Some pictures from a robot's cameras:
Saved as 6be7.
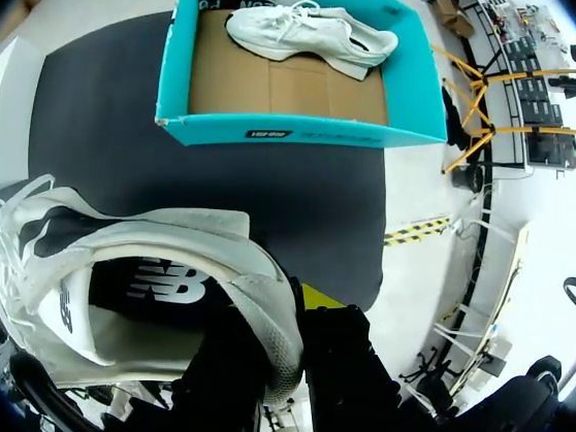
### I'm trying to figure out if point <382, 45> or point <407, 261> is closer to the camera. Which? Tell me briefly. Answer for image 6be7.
Point <382, 45> sits closer.

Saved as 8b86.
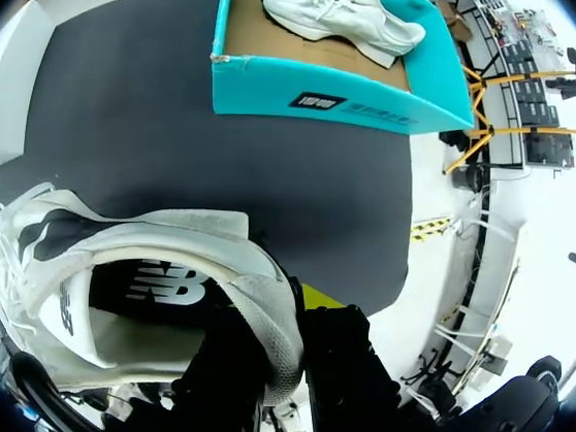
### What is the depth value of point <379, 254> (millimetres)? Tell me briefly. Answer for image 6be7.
Its depth is about 468 mm.

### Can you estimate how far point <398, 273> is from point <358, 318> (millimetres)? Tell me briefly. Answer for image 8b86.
Approximately 443 mm.

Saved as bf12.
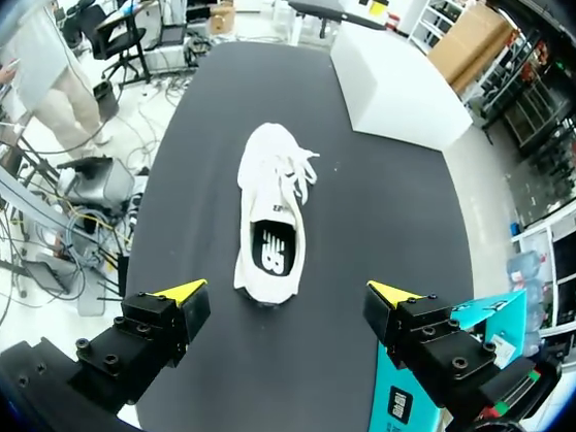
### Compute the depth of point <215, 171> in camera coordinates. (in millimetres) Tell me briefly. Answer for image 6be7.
Its depth is about 333 mm.

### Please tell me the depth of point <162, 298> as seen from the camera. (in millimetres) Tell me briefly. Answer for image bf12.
78 mm, roughly.

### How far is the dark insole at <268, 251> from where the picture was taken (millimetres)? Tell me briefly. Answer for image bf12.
Around 301 mm.

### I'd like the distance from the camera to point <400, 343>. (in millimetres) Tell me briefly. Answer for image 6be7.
Approximately 1841 mm.

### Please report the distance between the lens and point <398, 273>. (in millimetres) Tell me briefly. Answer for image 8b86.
Maybe 449 mm.

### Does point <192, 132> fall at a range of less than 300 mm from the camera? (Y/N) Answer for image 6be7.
Y

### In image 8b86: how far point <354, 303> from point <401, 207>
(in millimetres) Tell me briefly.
~222 mm

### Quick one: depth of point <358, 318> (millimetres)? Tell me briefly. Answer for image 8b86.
Maybe 80 mm.

